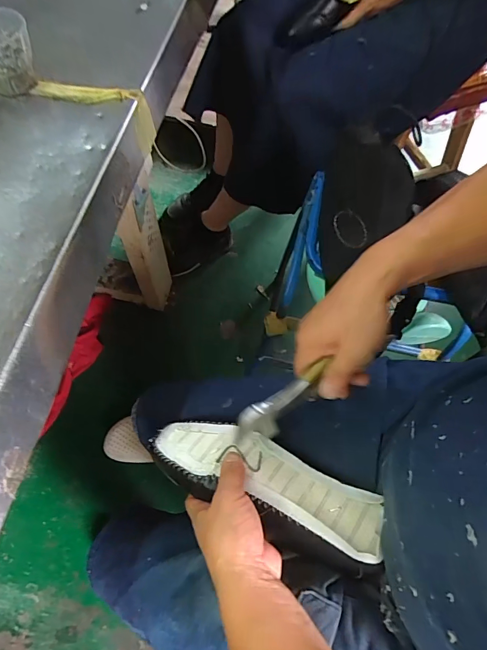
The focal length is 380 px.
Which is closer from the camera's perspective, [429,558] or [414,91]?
[429,558]

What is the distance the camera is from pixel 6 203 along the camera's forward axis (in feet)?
1.167

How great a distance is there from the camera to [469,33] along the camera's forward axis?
29.08 inches

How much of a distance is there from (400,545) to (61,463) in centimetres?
84.6

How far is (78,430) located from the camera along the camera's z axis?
3.014ft

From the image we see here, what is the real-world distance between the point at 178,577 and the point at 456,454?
28.2 centimetres

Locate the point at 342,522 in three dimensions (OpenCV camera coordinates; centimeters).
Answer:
(9.2, 18.4, 34.2)

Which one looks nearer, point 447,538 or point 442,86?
point 447,538

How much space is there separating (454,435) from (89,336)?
930mm

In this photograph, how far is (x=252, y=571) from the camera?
0.286 meters

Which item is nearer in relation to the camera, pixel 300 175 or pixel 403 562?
pixel 403 562

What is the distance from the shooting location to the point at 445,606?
0.792 ft

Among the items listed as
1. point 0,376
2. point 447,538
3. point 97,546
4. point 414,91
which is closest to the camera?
point 447,538

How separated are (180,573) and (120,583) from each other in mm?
72

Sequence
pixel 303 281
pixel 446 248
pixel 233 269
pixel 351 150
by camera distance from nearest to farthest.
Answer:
1. pixel 446 248
2. pixel 351 150
3. pixel 303 281
4. pixel 233 269

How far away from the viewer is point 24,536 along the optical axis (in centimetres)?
83.8

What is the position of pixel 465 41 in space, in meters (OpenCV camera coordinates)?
(0.388, -0.491, 0.743)

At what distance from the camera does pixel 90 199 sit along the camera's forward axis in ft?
1.180

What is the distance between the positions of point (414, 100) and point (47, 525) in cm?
120.0

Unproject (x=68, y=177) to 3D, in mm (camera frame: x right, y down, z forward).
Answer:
(-164, -135, 371)

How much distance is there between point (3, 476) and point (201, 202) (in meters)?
1.042

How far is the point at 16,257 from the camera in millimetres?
331

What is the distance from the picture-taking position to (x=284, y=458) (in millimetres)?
389
